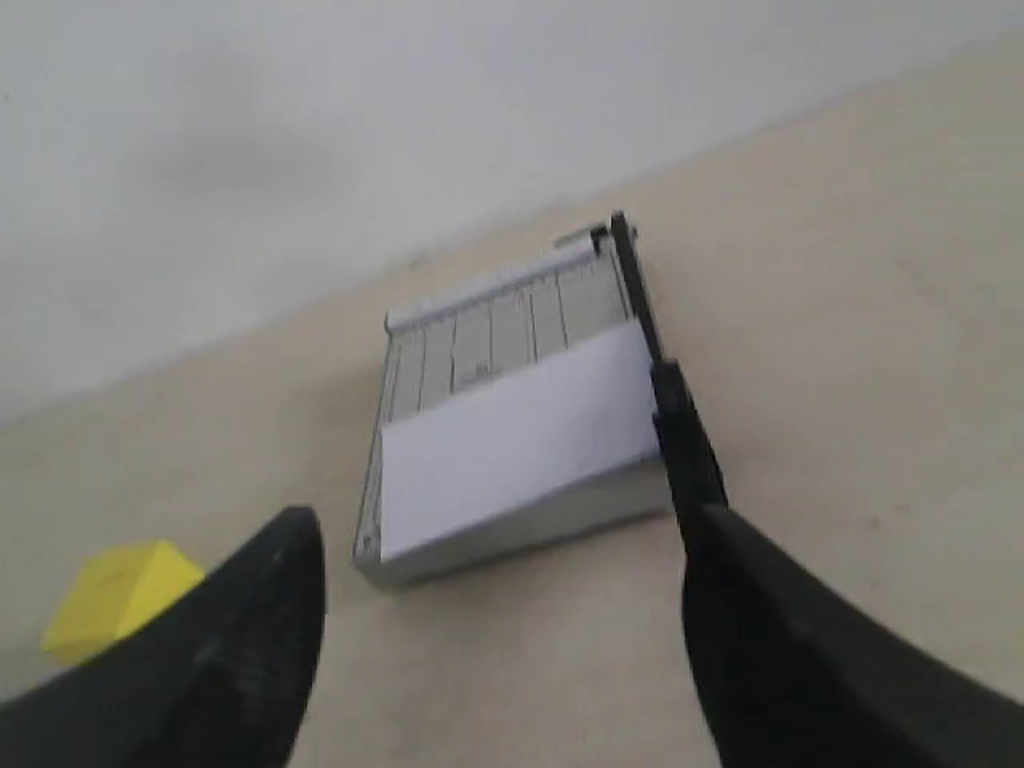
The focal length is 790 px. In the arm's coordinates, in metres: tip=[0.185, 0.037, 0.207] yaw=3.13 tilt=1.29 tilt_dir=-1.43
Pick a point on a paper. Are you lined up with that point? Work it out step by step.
Paper: pixel (560, 423)
Going straight down, the gripper lands: below the image
Gap right in the image ≈ -0.058 m
Gap up in the image ≈ 0.230 m
Image right, in the arm's axes = (cos(yaw), sin(yaw)) = (cos(3.13), sin(3.13)) = (-1.000, 0.012)
Image up, in the arm's axes = (-sin(yaw), cos(yaw)) = (-0.012, -1.000)
Move = gap right × image right + gap up × image up = -0.058 × (-1.000, 0.012) + 0.230 × (-0.012, -1.000) = (0.055, -0.231) m
New position = tip + move = (0.185, 0.037) + (0.055, -0.231) = (0.240, -0.194) m
Distance to move = √(0.055² + (-0.231)²) = 0.237 m
Lined up (within 0.02 m)? 0.237 ≥ 0.02, so no
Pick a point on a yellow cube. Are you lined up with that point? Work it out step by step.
Yellow cube: pixel (125, 584)
Going straight down, the gripper lands: below the image
Gap right in the image ≈ -0.311 m
Gap up in the image ≈ 0.191 m
Image right, in the arm's axes = (cos(yaw), sin(yaw)) = (cos(3.13), sin(3.13)) = (-1.000, 0.012)
Image up, in the arm's axes = (-sin(yaw), cos(yaw)) = (-0.012, -1.000)
Move = gap right × image right + gap up × image up = -0.311 × (-1.000, 0.012) + 0.191 × (-0.012, -1.000) = (0.309, -0.195) m
New position = tip + move = (0.185, 0.037) + (0.309, -0.195) = (0.494, -0.158) m
Distance to move = √(0.309² + (-0.195)²) = 0.365 m
Lined up (within 0.02 m)? 0.365 ≥ 0.02, so no
